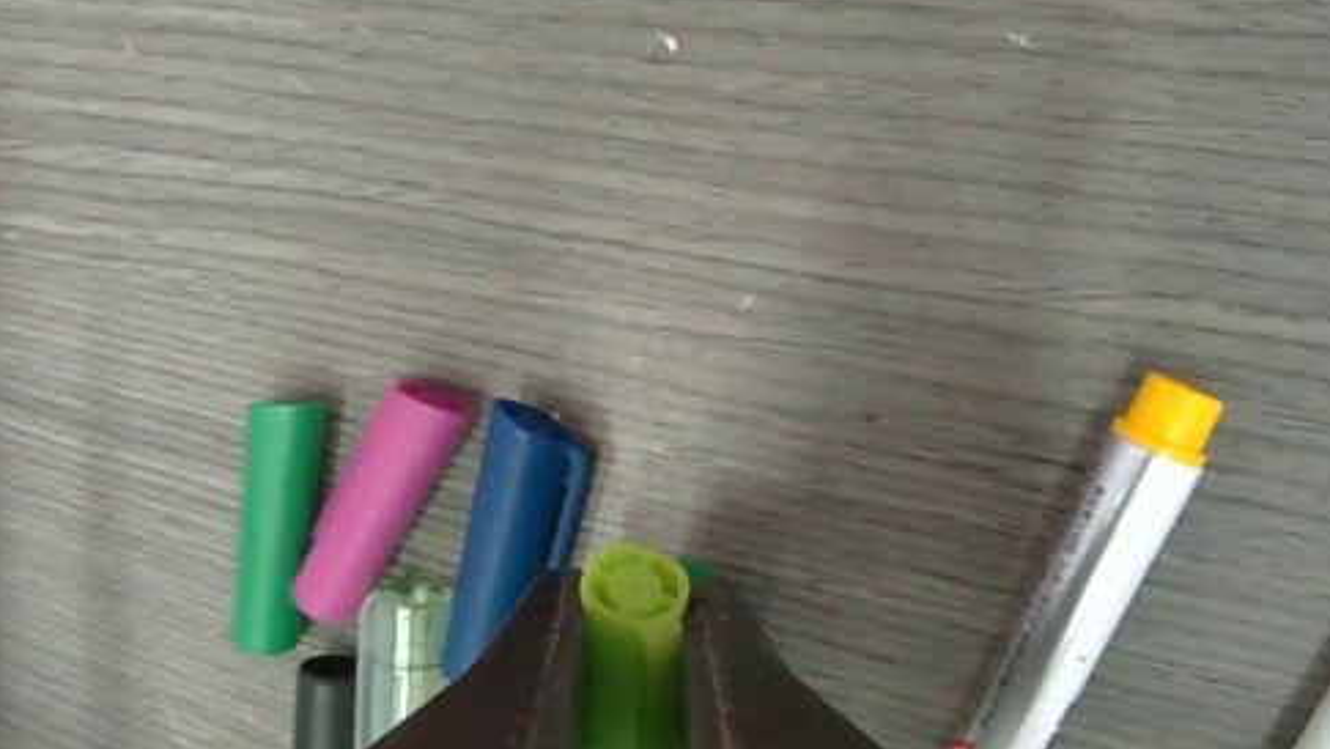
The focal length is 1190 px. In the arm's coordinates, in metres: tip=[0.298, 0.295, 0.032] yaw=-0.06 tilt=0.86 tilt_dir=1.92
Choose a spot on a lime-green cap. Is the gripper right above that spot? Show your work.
Lime-green cap: at (632, 706)
Going straight down, the gripper lands at: (685, 578)
Error right in the picture ≈ 0.010 m, after correcting for the viewing angle (in raw pixels, the point is left of the landing spot)
Error up in the picture ≈ -0.005 m
Picture right, in the arm's axes = (cos(yaw), sin(yaw)) = (cos(-0.06), sin(-0.06)) = (0.998, -0.060)
Picture up, in the arm's axes = (-sin(yaw), cos(yaw)) = (0.060, 0.998)
Move = error right * picture right + error up * picture up = 0.010 * (0.998, -0.060) + (-0.005) * (0.060, 0.998) = (0.010, -0.006) m
New position = tip + move = (0.298, 0.295) + (0.010, -0.006) = (0.308, 0.289) m
Length of the move = sqrt(0.010^2 + (-0.006)^2) = 0.012 m
Lined up (within 0.02 m)? 0.012 < 0.02, so yes
